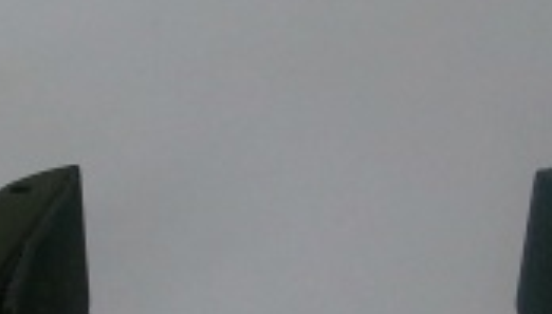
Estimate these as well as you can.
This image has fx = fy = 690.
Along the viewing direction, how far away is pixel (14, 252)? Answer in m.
around 0.075 meters

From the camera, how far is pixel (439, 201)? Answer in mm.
around 301 millimeters

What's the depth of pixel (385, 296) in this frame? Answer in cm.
around 26.4 centimeters

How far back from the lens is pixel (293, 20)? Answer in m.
around 0.340 meters

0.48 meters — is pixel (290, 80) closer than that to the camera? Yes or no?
yes

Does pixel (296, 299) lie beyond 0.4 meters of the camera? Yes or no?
no

